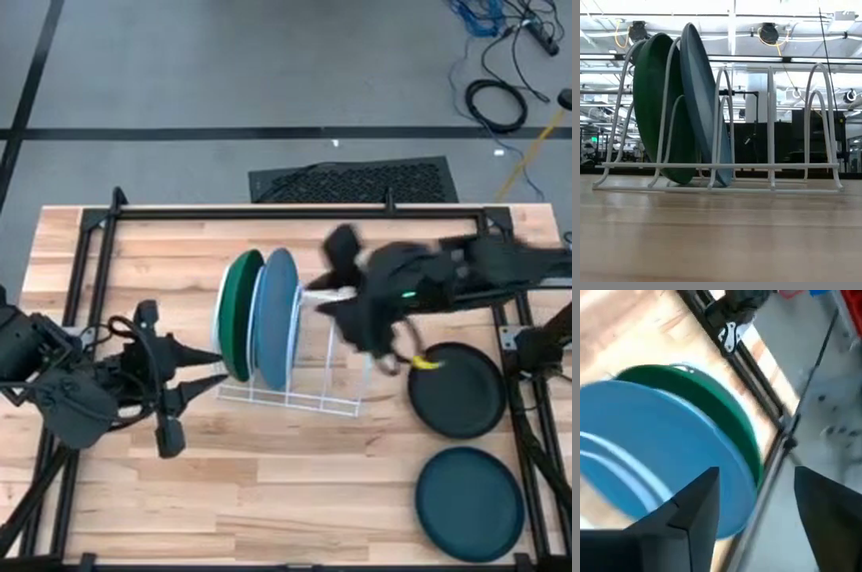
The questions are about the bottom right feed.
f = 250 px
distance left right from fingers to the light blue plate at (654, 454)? left: 9.8 centimeters
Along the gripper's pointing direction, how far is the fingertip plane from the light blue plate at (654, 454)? 15.8 centimeters
